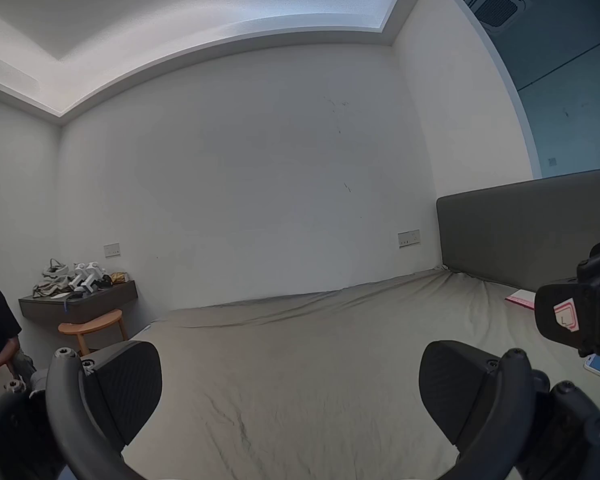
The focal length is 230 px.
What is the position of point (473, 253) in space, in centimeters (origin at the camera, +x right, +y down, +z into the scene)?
(103.4, 9.0, 112.1)

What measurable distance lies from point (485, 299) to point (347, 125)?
1.338m

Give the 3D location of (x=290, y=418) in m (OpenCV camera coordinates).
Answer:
(-0.018, 0.447, 0.463)

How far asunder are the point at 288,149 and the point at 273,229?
0.530 metres

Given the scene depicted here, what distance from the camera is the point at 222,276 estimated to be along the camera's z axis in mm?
1439

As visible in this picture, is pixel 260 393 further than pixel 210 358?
No

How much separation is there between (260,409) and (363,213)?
4.135ft

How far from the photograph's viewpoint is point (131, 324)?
4.692ft

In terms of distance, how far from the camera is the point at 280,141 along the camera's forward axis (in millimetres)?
1412

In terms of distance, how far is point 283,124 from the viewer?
1406mm

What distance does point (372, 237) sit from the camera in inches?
57.98

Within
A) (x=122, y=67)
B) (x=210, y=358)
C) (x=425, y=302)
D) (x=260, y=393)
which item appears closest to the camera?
(x=260, y=393)

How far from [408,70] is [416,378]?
77.32 inches

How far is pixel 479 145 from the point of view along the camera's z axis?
3.152 ft

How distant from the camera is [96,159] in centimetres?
133.1

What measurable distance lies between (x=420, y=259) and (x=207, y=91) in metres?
1.961

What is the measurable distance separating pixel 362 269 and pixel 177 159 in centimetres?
147.6

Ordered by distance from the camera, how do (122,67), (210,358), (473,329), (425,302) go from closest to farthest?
(473,329) → (210,358) → (425,302) → (122,67)

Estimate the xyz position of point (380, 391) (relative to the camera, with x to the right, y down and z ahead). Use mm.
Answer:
(219, 408, 509)

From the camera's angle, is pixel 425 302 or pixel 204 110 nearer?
pixel 425 302

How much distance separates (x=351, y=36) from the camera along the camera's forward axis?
130.1 centimetres

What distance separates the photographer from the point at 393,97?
142.8cm

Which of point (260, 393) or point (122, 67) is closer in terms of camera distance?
point (260, 393)
